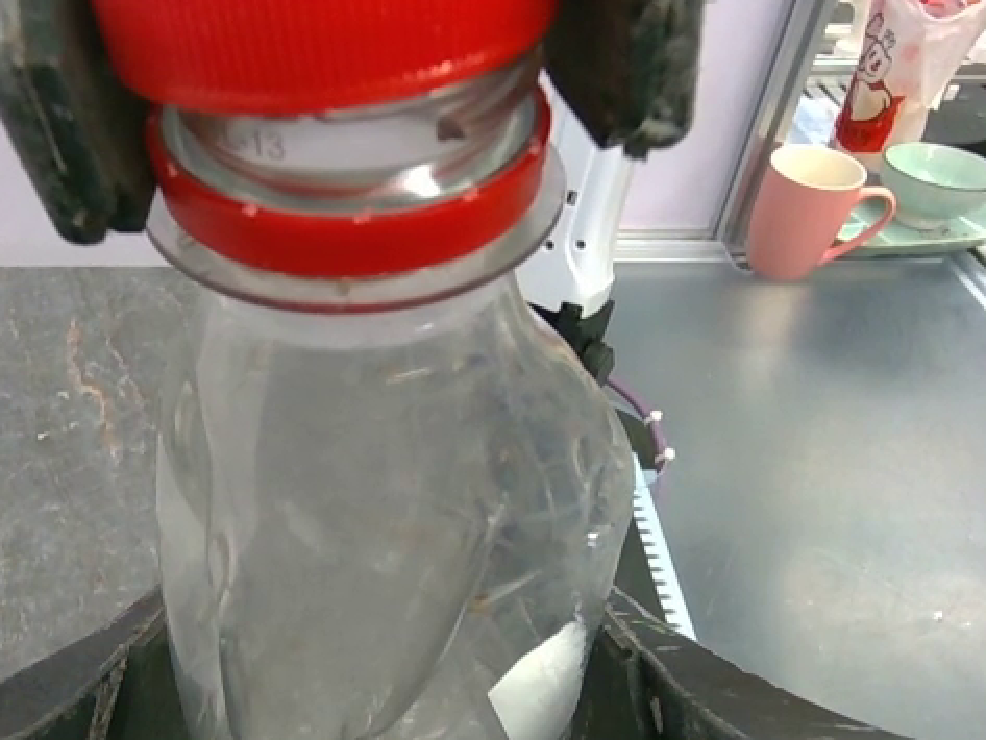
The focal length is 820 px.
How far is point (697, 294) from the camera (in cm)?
76.8
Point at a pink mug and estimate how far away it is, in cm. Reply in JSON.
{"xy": [811, 188], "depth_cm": 70.8}
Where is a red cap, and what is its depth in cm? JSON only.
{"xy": [219, 42], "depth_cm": 5.1}
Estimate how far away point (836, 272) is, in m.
0.800
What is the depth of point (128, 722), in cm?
9.5
